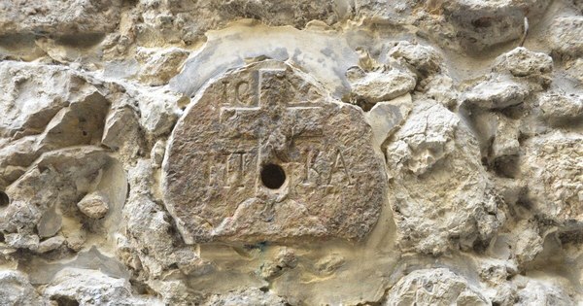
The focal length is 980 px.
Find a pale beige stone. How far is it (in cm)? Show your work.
Location: (271, 162)
Edge pixels: (168, 154), (384, 174)
Size in pixels = sqrt((384 - 168)^2 + (174 - 154)^2) = 217 px
True size: about 40.0 cm
Depth = focal length * true size / size in pixels = 980 * 40.0 / 217 = 180.6 cm
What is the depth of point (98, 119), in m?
1.924
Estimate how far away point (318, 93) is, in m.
1.848
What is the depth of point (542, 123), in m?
1.921
